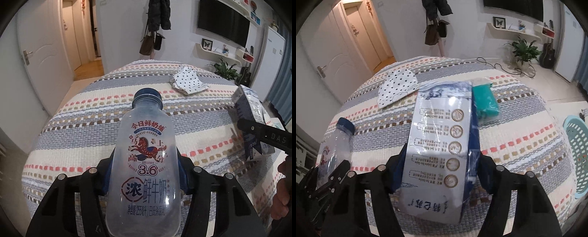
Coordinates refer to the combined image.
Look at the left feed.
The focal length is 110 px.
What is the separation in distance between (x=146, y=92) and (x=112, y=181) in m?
0.110

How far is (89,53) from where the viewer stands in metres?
2.329

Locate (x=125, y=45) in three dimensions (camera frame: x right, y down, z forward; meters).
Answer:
(-0.274, -1.014, 1.247)

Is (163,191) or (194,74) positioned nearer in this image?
(163,191)

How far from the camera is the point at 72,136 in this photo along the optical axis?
14.1 cm

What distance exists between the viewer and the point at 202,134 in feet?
0.492

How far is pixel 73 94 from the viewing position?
1482 millimetres

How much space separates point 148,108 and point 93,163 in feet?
0.308

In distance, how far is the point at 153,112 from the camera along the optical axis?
0.113 metres

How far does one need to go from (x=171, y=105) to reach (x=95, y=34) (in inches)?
135.96

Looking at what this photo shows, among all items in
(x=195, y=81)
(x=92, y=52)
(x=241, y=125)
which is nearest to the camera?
(x=241, y=125)

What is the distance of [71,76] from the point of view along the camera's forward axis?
1694 mm

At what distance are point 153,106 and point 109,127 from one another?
0.230 ft

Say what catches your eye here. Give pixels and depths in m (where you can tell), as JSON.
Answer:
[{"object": "television", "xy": [224, 23]}, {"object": "striped woven cloth", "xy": [82, 113], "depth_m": 0.170}, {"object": "empty clear milk bottle", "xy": [146, 155]}, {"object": "coat rack", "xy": [156, 27], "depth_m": 0.794}, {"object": "white door", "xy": [42, 60]}]

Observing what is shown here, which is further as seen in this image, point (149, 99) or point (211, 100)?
point (211, 100)

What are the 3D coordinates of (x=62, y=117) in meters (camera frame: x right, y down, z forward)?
(-0.153, -0.006, 0.163)

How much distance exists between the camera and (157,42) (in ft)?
3.432

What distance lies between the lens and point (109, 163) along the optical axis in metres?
0.087
